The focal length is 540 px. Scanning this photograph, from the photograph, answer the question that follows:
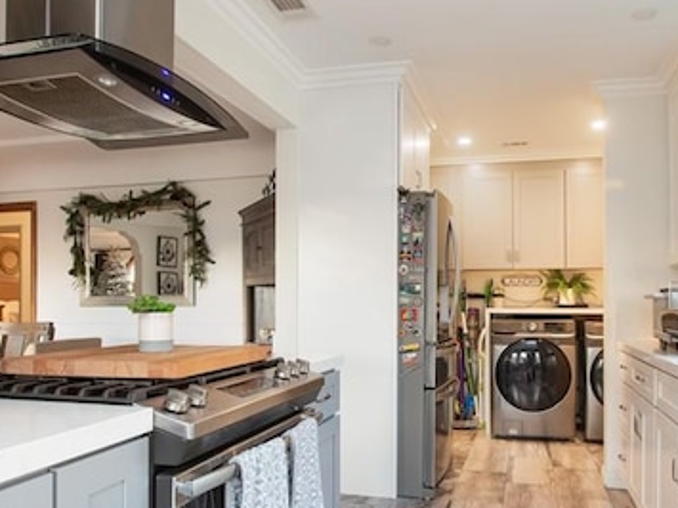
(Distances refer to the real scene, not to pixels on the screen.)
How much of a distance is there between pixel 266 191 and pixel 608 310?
8.33 feet

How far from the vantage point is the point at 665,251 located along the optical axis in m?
3.13

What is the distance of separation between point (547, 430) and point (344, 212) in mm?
2526

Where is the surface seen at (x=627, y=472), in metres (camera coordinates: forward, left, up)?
(2.76, -1.64, -1.24)

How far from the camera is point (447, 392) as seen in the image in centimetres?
338

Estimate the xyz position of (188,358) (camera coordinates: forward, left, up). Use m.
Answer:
(1.47, 0.39, -0.28)

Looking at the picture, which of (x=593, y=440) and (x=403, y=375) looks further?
(x=593, y=440)

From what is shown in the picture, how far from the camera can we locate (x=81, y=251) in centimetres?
494

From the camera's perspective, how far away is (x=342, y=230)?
3301mm

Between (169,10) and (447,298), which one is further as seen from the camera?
(447,298)

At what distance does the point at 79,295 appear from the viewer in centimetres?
500

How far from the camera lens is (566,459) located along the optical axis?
142 inches

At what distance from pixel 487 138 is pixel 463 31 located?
1908mm

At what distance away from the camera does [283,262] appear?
3428mm

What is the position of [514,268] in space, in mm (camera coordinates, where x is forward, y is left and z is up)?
(4944, -1688, -145)

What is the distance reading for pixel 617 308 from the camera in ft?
10.5

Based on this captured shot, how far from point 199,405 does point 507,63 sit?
274 cm

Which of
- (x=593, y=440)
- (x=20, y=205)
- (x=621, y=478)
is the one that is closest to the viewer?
(x=621, y=478)

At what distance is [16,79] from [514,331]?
3.82 metres

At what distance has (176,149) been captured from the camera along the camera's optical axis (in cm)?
477

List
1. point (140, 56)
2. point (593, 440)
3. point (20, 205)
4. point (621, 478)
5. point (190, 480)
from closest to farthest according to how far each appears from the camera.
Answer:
point (190, 480)
point (140, 56)
point (621, 478)
point (593, 440)
point (20, 205)

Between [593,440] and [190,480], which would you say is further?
[593,440]

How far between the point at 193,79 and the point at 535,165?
11.1 feet
